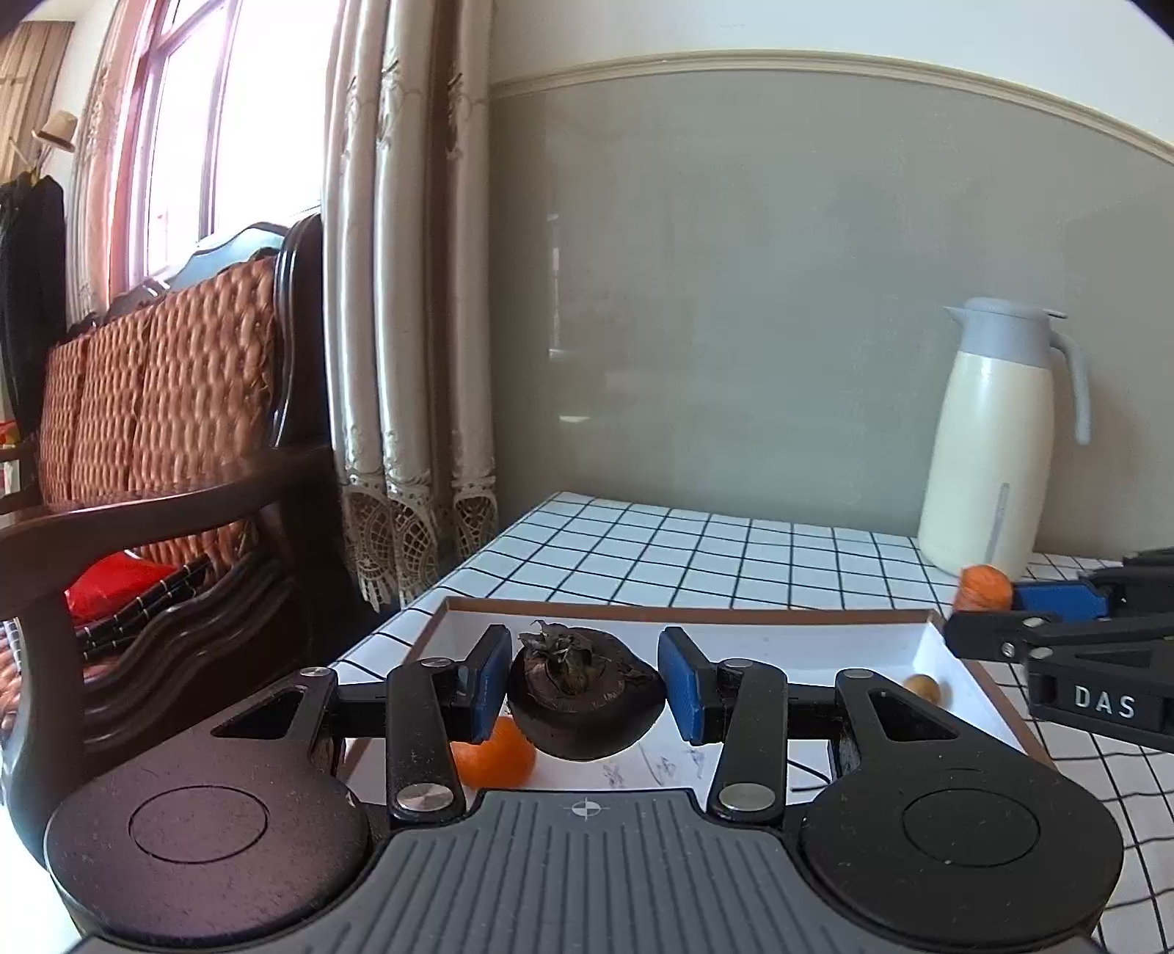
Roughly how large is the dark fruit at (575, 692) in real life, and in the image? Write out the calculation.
Real size ≈ 3.7 cm
Opposite edges: (509, 674), (657, 716)
Apparent size = √((657 − 509)² + (716 − 674)²) = 154 px
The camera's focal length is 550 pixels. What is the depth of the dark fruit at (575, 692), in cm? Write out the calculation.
Depth = focal length × real size ÷ apparent size = 550 × 3.7 ÷ 154 = 13.2 cm
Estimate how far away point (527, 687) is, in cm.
12.7
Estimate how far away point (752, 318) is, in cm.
57.5
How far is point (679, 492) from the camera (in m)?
0.663
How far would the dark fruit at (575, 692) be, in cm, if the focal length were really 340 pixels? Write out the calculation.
Depth = focal length × real size ÷ apparent size = 340 × 3.7 ÷ 154 = 8.2 cm
